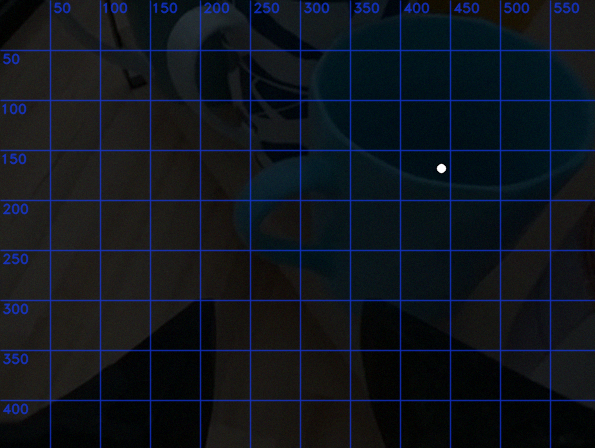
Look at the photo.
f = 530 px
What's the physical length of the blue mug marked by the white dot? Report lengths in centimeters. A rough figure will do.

12

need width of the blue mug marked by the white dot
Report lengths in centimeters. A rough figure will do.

8

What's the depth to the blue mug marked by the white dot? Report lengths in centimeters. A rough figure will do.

22

